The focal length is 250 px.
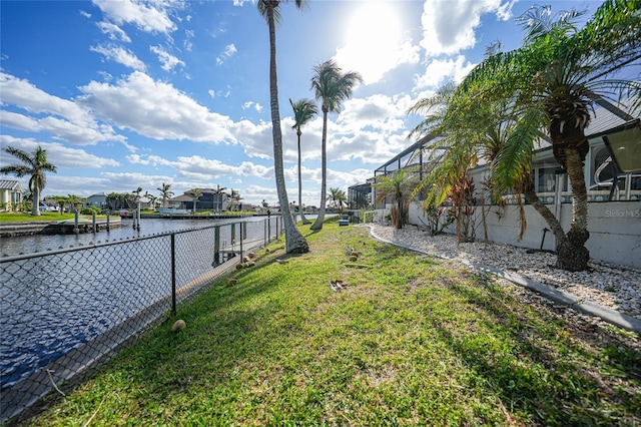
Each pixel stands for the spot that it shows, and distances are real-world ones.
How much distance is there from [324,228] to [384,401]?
50.2 feet

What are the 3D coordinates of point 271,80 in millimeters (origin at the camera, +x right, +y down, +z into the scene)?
(-1634, -4465, 8281)

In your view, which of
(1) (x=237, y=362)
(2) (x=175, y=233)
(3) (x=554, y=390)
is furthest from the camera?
(2) (x=175, y=233)

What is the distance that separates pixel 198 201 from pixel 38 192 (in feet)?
116

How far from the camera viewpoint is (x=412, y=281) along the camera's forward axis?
446cm

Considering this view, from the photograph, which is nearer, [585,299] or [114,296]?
[585,299]

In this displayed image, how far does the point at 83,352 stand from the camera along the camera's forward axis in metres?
2.69

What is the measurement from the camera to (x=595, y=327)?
2662mm

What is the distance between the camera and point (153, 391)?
2.12m

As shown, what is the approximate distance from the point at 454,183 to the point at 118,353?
7.91 m

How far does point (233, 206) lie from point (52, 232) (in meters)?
56.6

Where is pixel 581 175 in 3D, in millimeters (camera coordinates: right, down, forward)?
(4588, -660, 4328)

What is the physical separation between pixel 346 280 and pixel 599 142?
8344 millimetres

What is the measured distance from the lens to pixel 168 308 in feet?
13.5

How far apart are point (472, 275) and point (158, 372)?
15.8 feet

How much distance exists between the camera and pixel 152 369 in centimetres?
242

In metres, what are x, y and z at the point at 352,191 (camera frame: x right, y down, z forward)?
(3.96, -2.71, 30.92)

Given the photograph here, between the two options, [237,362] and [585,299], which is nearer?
[237,362]

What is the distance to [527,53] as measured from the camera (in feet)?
13.5

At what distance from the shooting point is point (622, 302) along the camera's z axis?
3061 mm

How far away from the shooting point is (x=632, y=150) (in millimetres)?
5391

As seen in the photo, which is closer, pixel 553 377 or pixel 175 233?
pixel 553 377

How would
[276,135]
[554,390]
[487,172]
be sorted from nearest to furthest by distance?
1. [554,390]
2. [276,135]
3. [487,172]
